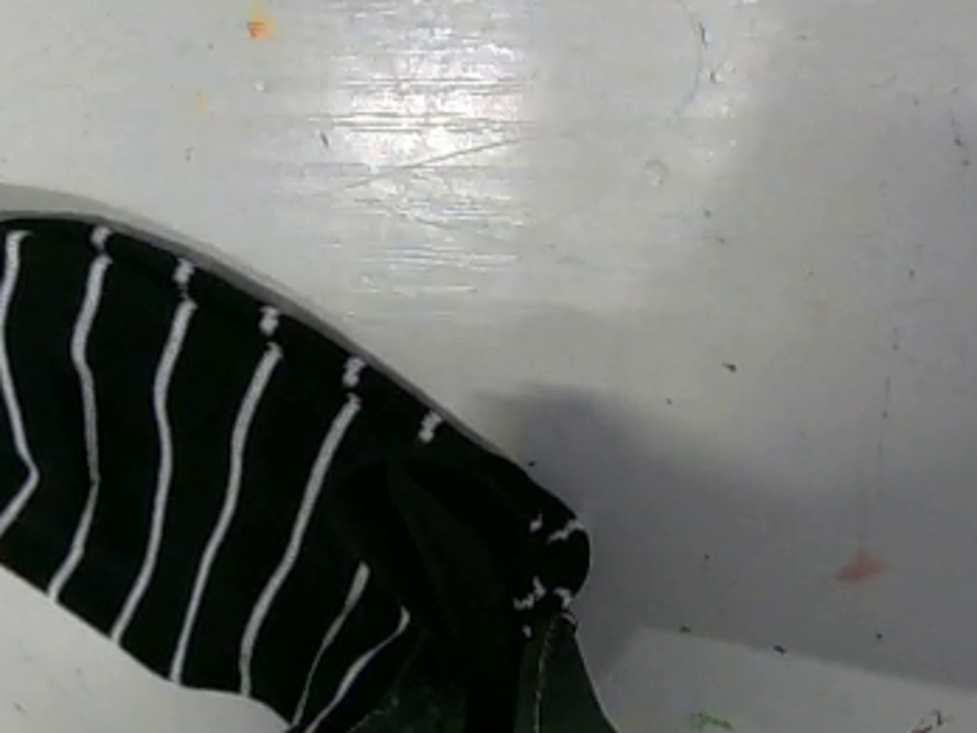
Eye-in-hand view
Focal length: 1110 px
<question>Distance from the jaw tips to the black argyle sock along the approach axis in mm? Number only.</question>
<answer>26</answer>
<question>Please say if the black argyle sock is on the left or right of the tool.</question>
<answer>left</answer>
